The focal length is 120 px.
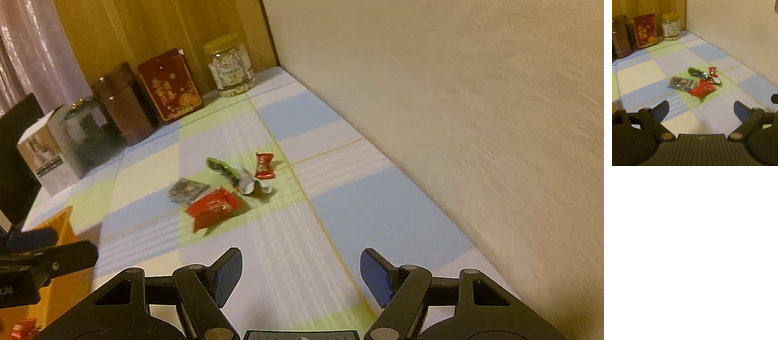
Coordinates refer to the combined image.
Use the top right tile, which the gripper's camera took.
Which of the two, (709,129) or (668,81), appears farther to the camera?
(668,81)

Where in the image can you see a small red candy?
[712, 71]

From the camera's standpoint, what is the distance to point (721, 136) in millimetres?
62

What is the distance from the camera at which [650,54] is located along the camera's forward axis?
494 mm

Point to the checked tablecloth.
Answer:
(644, 74)

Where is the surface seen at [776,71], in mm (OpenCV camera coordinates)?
(282, -37, 337)

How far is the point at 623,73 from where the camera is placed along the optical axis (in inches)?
15.94

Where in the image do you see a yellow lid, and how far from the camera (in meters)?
(670, 16), 0.516 meters

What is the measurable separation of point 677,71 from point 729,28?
10.98 inches

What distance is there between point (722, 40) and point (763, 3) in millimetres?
259

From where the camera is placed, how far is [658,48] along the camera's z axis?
1.763 feet

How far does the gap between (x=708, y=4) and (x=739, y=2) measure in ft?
0.59

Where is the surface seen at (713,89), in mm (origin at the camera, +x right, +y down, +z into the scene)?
(56, 20, 353)

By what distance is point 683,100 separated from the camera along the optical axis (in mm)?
322

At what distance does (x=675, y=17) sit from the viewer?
527mm

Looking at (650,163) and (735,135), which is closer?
(650,163)

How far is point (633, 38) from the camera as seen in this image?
0.50 metres

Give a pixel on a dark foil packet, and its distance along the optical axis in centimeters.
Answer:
(681, 82), 34.3 centimeters

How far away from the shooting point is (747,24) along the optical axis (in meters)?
0.36

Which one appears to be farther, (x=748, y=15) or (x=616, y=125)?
(x=748, y=15)

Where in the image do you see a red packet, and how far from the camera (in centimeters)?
(702, 90), 31.3 centimeters

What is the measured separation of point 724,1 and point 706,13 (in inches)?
5.44

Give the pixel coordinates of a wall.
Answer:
(760, 40)
